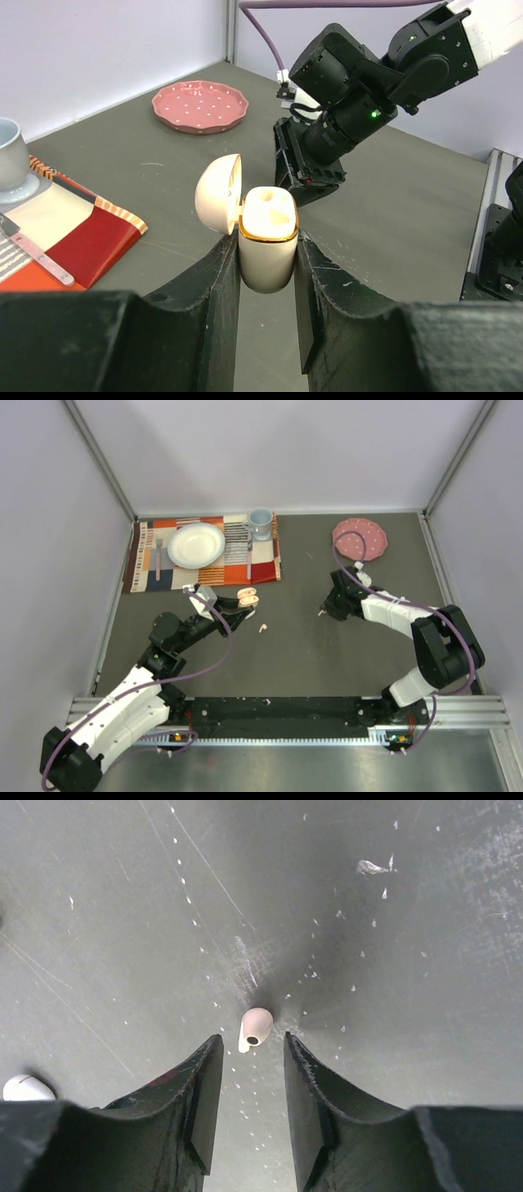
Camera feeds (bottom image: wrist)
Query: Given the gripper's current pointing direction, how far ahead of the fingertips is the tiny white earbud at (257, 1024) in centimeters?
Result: 0.9
